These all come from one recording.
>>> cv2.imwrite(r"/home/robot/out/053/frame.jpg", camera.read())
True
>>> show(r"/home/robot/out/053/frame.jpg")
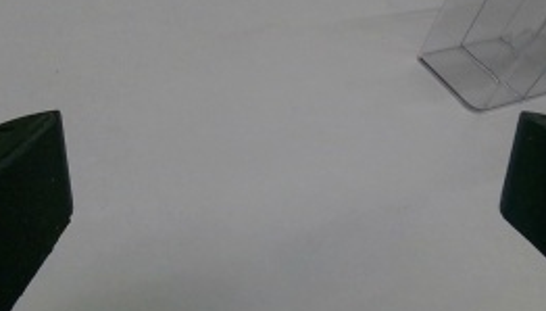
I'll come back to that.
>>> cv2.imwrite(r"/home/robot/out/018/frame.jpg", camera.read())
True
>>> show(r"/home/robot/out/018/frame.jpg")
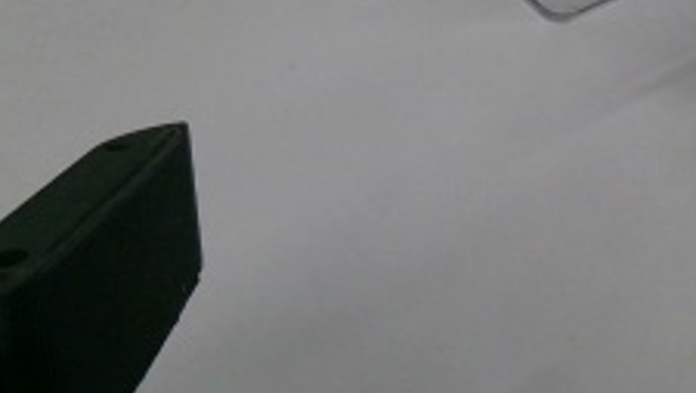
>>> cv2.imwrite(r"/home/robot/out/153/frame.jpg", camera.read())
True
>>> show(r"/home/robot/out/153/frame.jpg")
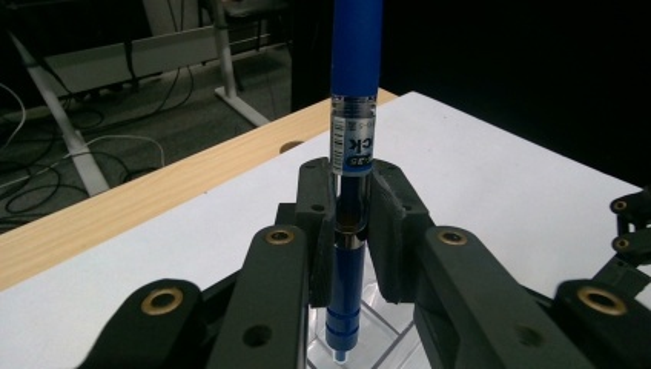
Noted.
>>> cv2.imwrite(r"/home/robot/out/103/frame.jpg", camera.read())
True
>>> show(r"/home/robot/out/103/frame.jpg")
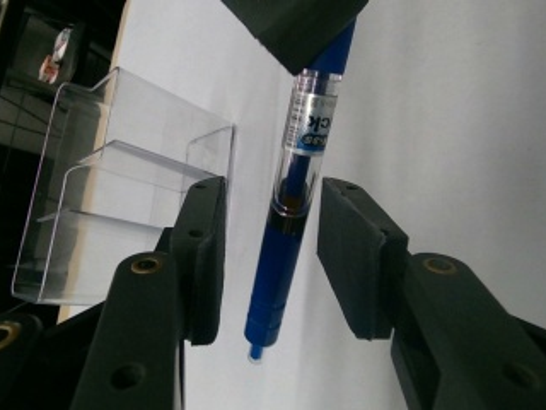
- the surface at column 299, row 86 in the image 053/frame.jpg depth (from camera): 27.2 centimeters
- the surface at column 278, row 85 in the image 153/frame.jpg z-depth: 197.9 centimeters
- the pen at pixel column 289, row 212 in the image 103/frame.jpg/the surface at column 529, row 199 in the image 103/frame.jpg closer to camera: The pen at pixel column 289, row 212 in the image 103/frame.jpg
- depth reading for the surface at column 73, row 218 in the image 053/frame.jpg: 19.3 centimeters
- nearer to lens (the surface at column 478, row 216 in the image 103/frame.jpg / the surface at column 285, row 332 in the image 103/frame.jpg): The surface at column 478, row 216 in the image 103/frame.jpg
